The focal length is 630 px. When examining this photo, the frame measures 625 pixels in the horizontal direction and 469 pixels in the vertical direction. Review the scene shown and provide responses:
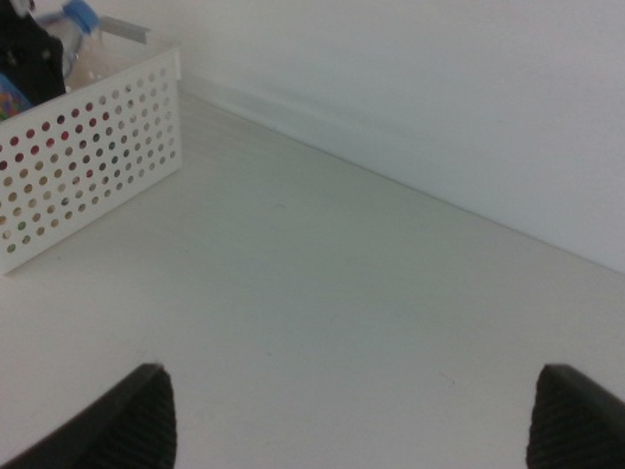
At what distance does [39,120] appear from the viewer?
1.783ft

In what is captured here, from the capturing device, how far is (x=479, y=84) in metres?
0.599

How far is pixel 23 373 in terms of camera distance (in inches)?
20.46

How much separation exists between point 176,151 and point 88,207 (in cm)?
12.7

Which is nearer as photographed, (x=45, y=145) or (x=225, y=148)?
(x=45, y=145)

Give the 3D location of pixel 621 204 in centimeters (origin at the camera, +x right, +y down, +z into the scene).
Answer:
(27.8, -2.7, 56.6)

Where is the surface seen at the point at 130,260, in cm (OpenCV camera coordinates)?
(-18.0, 2.6, 62.9)

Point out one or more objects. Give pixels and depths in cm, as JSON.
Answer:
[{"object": "tabletop", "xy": [338, 351], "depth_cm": 53.1}]

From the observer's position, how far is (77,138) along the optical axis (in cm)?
58.8

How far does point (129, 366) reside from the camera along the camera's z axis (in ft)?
1.714

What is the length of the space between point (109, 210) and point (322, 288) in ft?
0.821

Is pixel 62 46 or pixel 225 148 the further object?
pixel 225 148

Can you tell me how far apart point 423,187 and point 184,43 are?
0.388 m

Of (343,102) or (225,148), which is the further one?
(225,148)

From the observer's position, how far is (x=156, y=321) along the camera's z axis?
562mm

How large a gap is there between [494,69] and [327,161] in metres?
0.250

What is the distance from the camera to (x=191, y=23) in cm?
82.5

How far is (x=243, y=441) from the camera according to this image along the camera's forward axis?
1.520 feet
